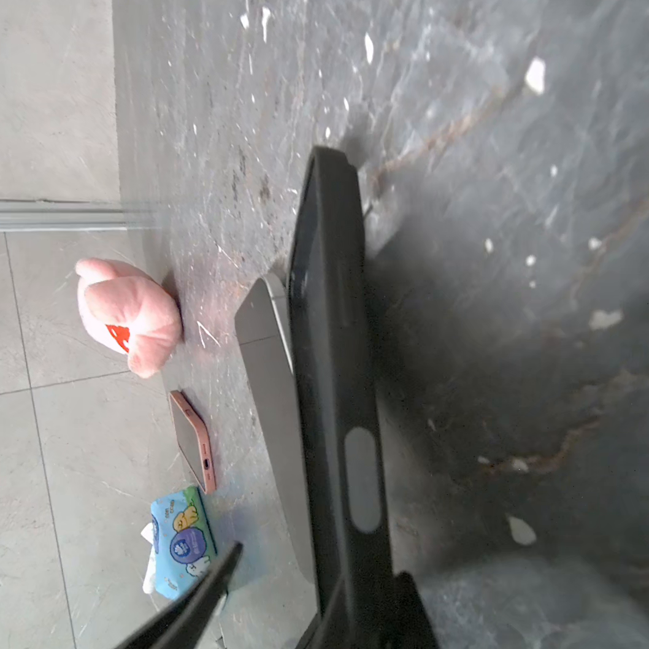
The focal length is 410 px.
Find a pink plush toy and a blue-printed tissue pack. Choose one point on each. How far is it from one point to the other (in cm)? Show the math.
Pink plush toy: pixel (131, 318), depth ≈ 38.7 cm
Blue-printed tissue pack: pixel (184, 548), depth ≈ 48.2 cm
Offset across the image ≈ 24.3 cm
Depth offset = 48.2 - 38.7 = 9.5 cm
Straight-line distance = √(offset across the image² + depth offset²) = √(24.3² + 9.5²) = 26.1 cm
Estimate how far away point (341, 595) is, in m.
0.083
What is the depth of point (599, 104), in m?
0.072
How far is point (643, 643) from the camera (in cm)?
8.2
